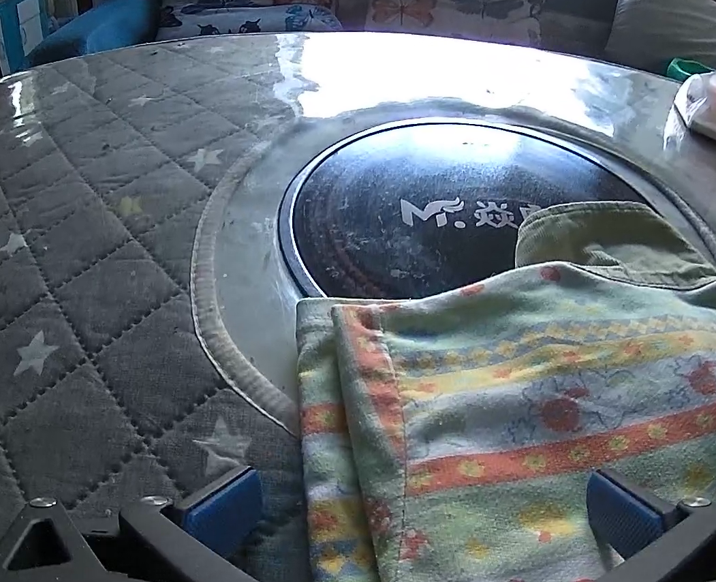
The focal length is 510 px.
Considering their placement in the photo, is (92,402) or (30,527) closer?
(30,527)

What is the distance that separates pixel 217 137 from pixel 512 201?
205 mm

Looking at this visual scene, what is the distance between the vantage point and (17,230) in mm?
269

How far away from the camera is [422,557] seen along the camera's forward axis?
12.8 centimetres

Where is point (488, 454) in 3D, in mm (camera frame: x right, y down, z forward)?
(41, 52, 152)

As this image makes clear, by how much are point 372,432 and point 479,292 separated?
0.079 meters

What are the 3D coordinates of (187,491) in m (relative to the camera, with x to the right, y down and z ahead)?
(-0.061, 0.068, 0.160)

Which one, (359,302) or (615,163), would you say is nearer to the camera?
(359,302)

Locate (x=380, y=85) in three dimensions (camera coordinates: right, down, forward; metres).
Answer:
(0.015, -0.176, 0.410)

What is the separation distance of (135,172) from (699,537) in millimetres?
343

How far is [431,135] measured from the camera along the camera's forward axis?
13.69 inches

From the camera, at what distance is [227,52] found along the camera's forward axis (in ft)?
1.573

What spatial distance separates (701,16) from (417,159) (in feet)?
6.590

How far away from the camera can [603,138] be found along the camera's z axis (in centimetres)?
36.4

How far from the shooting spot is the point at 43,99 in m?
0.429

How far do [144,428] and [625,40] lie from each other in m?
2.040

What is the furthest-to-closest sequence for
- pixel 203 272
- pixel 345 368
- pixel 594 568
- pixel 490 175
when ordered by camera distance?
pixel 490 175, pixel 203 272, pixel 345 368, pixel 594 568

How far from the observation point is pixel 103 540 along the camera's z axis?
0.082 meters

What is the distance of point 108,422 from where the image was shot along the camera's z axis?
0.587 feet

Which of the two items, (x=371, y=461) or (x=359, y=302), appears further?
(x=359, y=302)

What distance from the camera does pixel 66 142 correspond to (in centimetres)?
35.0

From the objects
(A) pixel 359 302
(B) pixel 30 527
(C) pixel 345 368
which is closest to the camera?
(B) pixel 30 527

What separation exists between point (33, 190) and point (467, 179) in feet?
0.984
